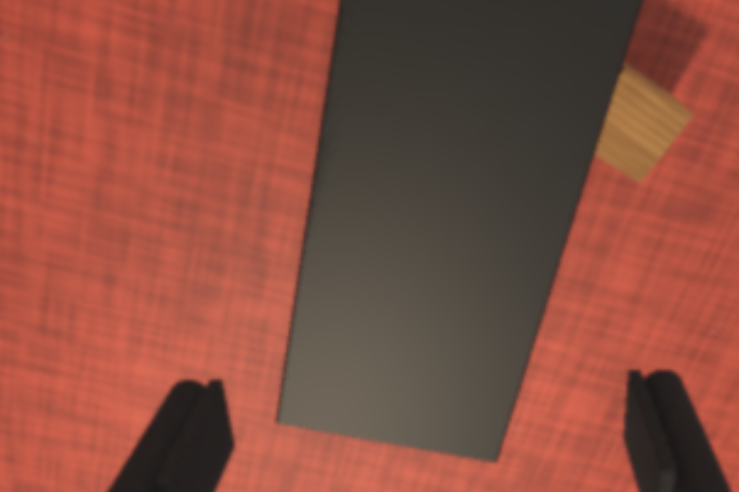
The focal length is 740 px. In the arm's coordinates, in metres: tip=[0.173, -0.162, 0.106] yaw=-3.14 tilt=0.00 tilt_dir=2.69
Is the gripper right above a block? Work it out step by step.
Block: pixel (639, 123)
Where the gripper would land: (433, 320)
Gap right in the picture ≈ 0.053 m
Gap up in the picture ≈ 0.031 m
Picture right, in the arm's axes = (cos(yaw), sin(yaw)) = (cos(-3.14), sin(-3.14)) = (-1.000, -0.002)
Picture up, in the arm's axes = (-sin(yaw), cos(yaw)) = (0.002, -1.000)
Move = gap right · picture right + gap up · picture up = 0.053 · (-1.000, -0.002) + 0.031 · (0.002, -1.000) = (-0.053, -0.031) m
New position = tip + move = (0.173, -0.162) + (-0.053, -0.031) = (0.120, -0.193) m
Length of the move = √((-0.053)² + (-0.031)²) = 0.061 m
Lined up (within 0.02 m)? 0.061 ≥ 0.02, so no
